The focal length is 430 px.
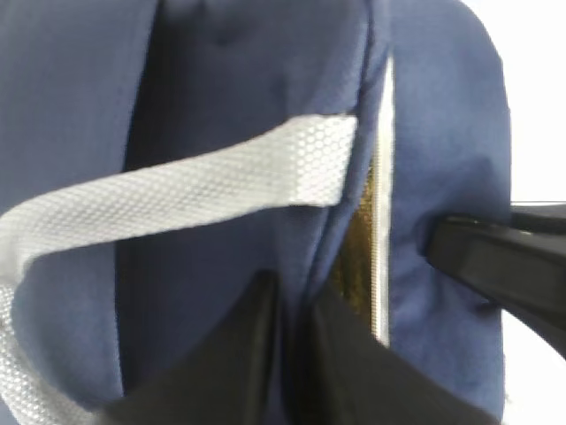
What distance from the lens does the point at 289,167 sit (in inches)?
3.82

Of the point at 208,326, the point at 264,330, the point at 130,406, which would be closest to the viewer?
the point at 130,406

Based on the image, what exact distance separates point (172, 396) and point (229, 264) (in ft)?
0.205

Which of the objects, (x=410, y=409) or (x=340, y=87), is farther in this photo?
(x=340, y=87)

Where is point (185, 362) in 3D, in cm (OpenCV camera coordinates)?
(-1.6, 2.7, 7.2)

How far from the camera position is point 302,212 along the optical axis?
102 mm

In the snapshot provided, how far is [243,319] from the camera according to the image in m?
0.088

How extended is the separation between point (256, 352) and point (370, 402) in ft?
0.077

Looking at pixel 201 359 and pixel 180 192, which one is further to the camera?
pixel 180 192

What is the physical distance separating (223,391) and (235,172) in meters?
0.051

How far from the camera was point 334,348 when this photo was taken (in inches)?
3.09

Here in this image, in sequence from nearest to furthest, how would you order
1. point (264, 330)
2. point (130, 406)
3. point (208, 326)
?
1. point (130, 406)
2. point (264, 330)
3. point (208, 326)

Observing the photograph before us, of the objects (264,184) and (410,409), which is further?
(264,184)

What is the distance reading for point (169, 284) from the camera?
12.7 centimetres

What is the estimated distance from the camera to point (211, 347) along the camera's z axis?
0.077 metres

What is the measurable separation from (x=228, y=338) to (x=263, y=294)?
0.79 inches

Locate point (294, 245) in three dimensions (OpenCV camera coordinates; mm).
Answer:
(3, 11, 101)

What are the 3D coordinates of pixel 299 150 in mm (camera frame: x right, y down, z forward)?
(4, -10, 96)

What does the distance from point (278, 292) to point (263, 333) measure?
0.019 m

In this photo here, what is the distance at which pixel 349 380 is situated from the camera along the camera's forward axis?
6.8 cm

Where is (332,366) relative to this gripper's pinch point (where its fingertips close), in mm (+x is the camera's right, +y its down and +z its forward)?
(6, -4, -47)

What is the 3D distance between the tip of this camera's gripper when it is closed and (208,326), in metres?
0.025

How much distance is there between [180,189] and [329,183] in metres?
0.035

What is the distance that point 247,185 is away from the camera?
0.100 m

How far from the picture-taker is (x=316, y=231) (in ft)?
0.327
